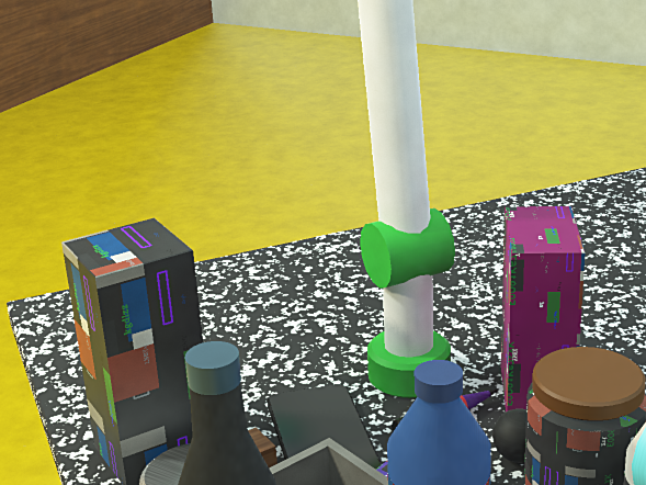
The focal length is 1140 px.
Give me the depth of the bottle @ (222, 474). (Unit: cm) Approximately 64.3 centimeters.
Is distance camera to the point at (171, 241) smaller than 50 centimeters? no
Which one is more in the foreground, the box @ (135, 340) or the point at (314, 397)? The box @ (135, 340), it seems.
I want to know how far the jar @ (579, 439) is from the camera. (Unit: cm) Its depth is about 77.0 centimeters.
distance camera the point at (293, 423)
(Unit: cm) The depth is 96.2 centimeters.
What's farther from the viewpoint: the point at (285, 436) or the point at (333, 250)? The point at (333, 250), by depth.
